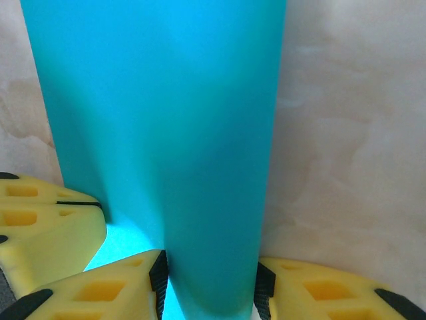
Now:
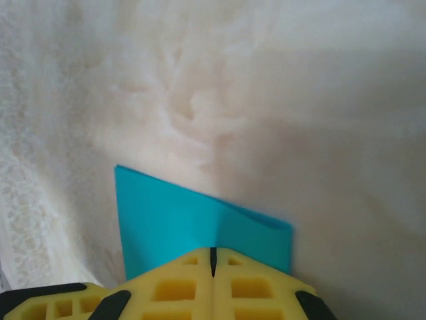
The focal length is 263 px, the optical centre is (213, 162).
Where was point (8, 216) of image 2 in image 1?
out of view
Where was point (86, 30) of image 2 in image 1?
out of view
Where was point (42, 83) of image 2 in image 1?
out of view
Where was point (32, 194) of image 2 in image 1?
out of view
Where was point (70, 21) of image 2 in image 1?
out of view
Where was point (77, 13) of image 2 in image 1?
out of view
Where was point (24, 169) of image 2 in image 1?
out of view
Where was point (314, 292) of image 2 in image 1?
on the gripper
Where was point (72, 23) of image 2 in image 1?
out of view
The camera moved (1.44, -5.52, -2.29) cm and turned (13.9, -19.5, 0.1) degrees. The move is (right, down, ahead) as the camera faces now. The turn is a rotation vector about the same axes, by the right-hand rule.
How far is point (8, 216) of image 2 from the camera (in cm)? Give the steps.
Same point in image 1: out of view, so can't triangulate
Estimated depth ~ 38.4 cm
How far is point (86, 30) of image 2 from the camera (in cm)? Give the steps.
Same point in image 1: out of view, so can't triangulate
Estimated depth ~ 13.3 cm
